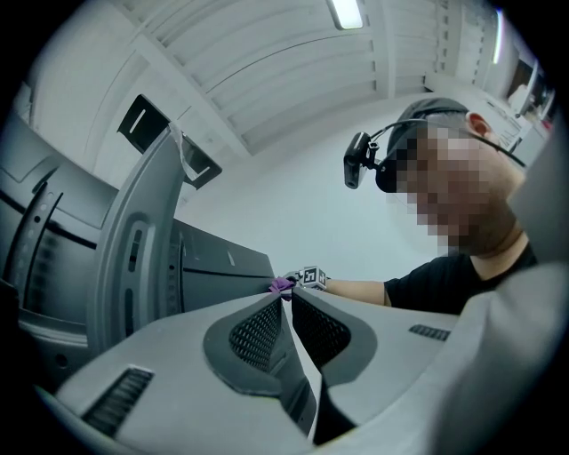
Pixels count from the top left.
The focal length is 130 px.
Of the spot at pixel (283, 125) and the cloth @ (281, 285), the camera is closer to the cloth @ (281, 285).
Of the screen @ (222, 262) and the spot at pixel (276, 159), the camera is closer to the screen @ (222, 262).
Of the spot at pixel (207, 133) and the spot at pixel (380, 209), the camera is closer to the spot at pixel (380, 209).
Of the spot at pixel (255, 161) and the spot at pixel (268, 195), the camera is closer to the spot at pixel (268, 195).
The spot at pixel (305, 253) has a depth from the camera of 81.1 centimetres.
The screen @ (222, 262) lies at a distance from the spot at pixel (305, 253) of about 55.7 centimetres.
